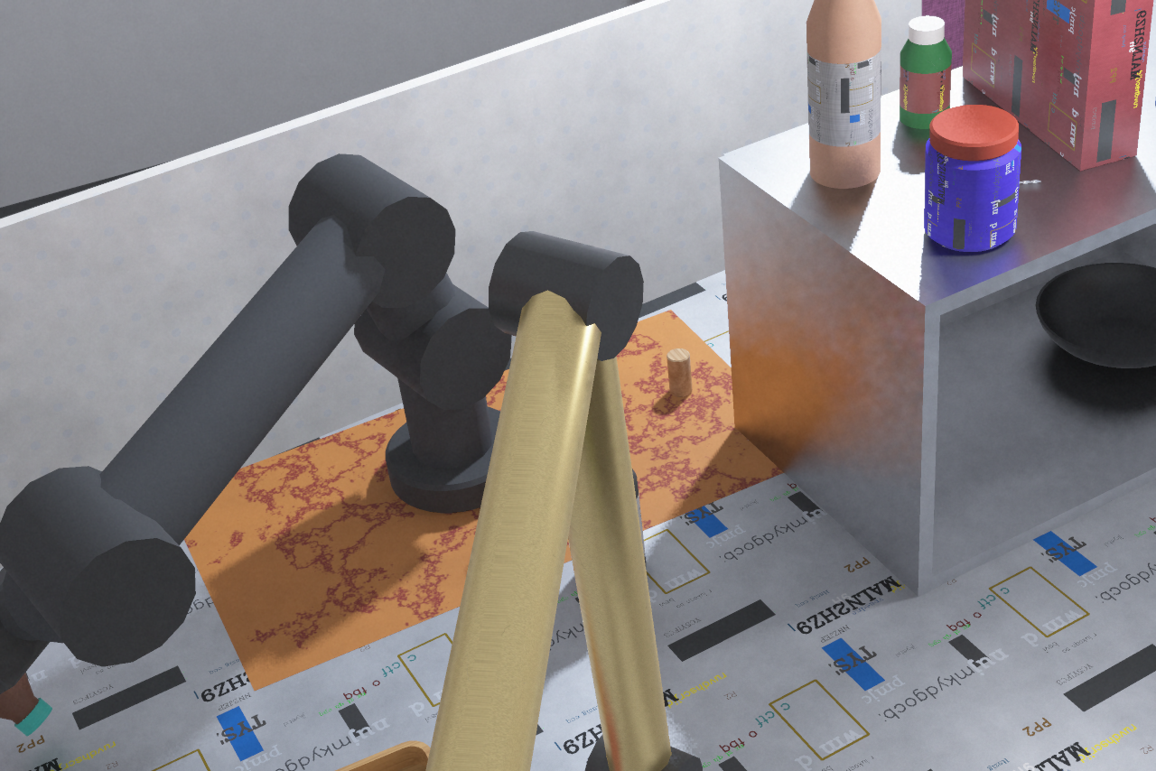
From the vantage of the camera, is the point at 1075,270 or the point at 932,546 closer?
the point at 932,546

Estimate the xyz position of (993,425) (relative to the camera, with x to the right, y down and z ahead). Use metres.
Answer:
(0.395, 0.038, 1.585)

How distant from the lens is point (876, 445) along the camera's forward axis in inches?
55.20

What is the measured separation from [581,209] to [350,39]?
227.0cm

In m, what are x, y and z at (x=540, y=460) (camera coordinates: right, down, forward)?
(-0.018, 0.037, 0.821)

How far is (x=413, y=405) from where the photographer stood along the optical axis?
1552 millimetres

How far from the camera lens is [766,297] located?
1.48 metres

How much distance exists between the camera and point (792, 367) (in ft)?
4.88

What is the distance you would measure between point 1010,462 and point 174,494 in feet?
2.52

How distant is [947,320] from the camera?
5.647 ft

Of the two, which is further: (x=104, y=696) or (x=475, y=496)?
(x=475, y=496)

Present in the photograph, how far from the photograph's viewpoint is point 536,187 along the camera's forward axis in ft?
6.89

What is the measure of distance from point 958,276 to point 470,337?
1.460 feet

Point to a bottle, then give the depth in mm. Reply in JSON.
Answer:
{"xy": [924, 73], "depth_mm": 1441}

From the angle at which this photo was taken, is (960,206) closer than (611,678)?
No

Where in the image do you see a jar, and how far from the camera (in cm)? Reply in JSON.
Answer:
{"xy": [972, 178], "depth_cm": 126.2}

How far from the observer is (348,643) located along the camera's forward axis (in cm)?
146.0

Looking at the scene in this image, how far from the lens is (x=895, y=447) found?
1.37m

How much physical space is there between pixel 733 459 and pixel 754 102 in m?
0.76
